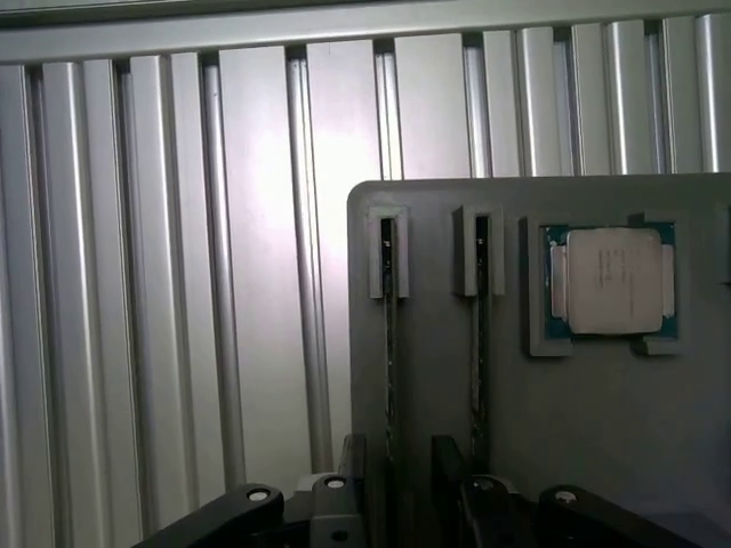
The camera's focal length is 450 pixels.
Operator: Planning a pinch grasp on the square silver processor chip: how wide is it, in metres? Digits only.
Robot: 0.039
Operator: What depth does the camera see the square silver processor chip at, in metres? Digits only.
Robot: 0.177
